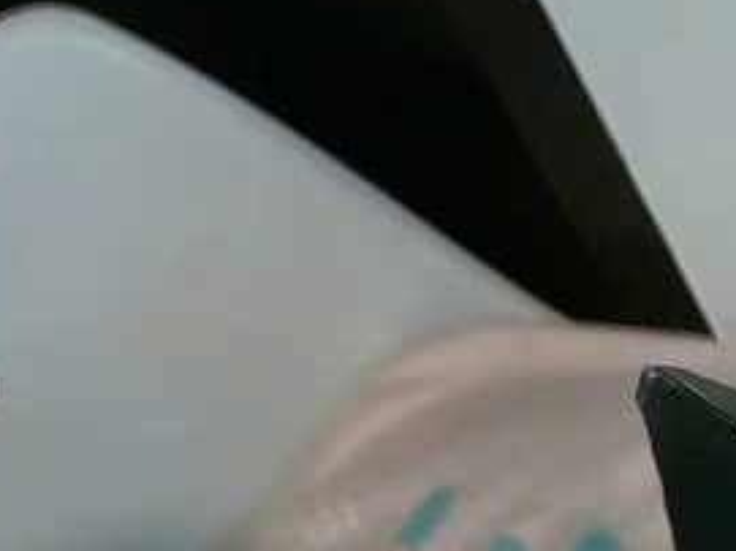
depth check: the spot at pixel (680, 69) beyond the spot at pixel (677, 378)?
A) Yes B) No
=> A
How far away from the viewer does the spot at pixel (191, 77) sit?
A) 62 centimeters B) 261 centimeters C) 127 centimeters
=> A
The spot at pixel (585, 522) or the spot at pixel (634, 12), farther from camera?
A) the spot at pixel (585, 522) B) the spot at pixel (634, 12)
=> B
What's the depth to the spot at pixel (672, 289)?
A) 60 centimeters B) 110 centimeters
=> A
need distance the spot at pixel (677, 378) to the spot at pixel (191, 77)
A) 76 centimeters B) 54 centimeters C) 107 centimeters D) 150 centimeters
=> B
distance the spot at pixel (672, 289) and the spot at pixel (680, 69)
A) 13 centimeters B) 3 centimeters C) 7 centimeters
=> A
